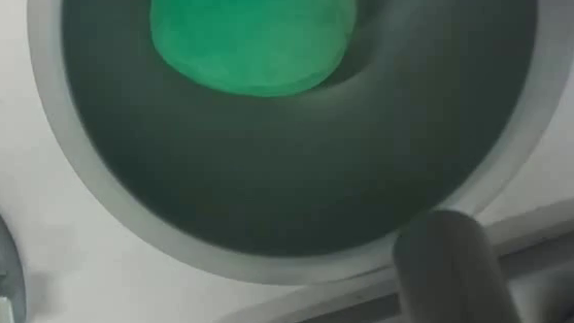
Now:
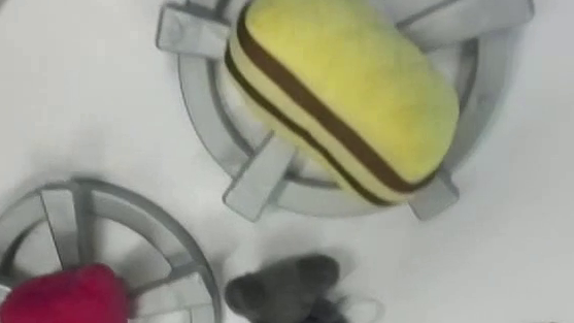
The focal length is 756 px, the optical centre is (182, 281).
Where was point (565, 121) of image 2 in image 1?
out of view
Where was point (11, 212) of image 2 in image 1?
out of view
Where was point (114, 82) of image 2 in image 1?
out of view
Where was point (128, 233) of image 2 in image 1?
out of view
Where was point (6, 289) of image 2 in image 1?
out of view
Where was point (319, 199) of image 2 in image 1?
out of view
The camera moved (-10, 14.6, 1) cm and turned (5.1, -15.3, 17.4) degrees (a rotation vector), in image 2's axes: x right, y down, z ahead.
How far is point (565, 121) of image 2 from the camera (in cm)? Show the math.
Match in image 1: out of view, so can't triangulate
Estimated depth: about 30.7 cm
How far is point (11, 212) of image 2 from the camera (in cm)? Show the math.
Match in image 1: out of view, so can't triangulate
Estimated depth: about 38.9 cm
